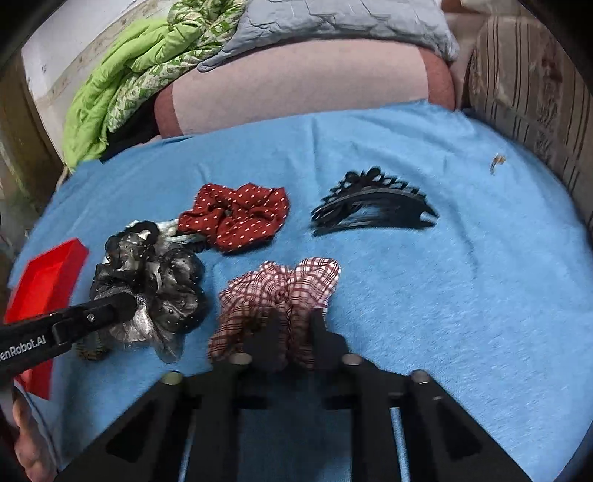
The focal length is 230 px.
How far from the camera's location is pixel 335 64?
1.177 ft

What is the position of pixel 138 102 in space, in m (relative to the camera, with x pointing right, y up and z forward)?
(-0.426, 0.425, 0.414)

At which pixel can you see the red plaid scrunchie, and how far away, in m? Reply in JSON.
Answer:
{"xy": [282, 286], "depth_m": 0.133}

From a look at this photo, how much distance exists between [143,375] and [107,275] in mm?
81

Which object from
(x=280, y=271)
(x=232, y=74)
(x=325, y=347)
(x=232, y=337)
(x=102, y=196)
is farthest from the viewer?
(x=232, y=74)

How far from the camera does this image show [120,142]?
1.624 feet

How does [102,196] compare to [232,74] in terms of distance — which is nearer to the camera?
[102,196]

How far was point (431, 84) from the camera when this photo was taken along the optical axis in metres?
0.348

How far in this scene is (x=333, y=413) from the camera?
0.346 ft

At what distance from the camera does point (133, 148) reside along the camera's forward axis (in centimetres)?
48.4

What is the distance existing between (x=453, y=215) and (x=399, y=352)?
0.477 feet

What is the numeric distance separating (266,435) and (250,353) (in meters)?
0.070

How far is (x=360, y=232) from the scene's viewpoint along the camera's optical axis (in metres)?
0.188

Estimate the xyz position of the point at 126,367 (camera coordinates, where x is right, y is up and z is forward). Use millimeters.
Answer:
(-138, -93, 136)

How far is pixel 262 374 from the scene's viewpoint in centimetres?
7.1

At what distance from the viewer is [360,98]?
0.405 meters

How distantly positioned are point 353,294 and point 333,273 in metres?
0.037

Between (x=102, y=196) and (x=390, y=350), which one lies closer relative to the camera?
(x=390, y=350)

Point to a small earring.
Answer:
(497, 161)

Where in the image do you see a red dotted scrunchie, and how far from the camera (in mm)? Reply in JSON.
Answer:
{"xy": [237, 215], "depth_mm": 190}
